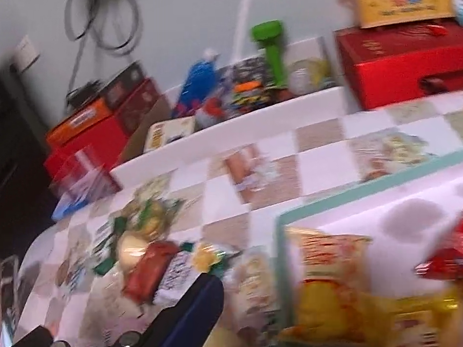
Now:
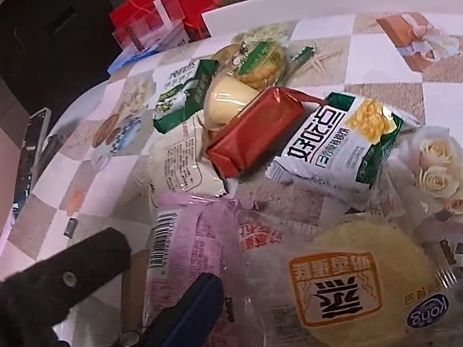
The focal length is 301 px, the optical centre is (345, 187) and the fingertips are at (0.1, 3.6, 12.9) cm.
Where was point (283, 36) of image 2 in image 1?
[164, 189]
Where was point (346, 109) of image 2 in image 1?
[191, 252]
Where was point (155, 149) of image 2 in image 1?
[98, 289]
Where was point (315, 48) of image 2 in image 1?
[183, 197]
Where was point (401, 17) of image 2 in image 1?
[239, 154]
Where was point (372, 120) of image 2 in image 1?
[202, 258]
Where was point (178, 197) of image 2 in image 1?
[115, 320]
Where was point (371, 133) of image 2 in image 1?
[202, 266]
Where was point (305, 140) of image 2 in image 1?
[170, 277]
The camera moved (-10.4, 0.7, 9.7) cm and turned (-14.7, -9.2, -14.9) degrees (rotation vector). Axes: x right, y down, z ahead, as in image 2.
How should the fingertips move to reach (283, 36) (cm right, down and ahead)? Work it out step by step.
Same point in image 1: (164, 189)
Lens distortion: too large to triangulate
Depth by eye ≈ 26.9 cm
Right of the camera ≈ -6.1 cm
Down from the camera ≈ -15.1 cm
Offset = (right, down, depth) - fingertips = (-6.1, -15.1, 26.9) - (0.1, 3.6, 12.9) = (-6.2, -18.7, 14.0) cm
Between the fingers? no
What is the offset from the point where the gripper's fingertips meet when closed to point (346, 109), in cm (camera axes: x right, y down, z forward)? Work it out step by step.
Same point in image 1: (191, 252)
Lens distortion: too large to triangulate
Depth by eye ≈ 17.4 cm
Right of the camera = (x - centre x) · depth / focal length = (346 - 345) · 17.4 / 301 = 0.1 cm
Down from the camera = (y - centre y) · depth / focal length = (109 - 187) · 17.4 / 301 = -4.5 cm
Offset = (right, down, depth) - fingertips = (0.1, -4.5, 17.4) - (0.1, 3.6, 12.9) = (0.0, -8.1, 4.5) cm
Between the fingers? no
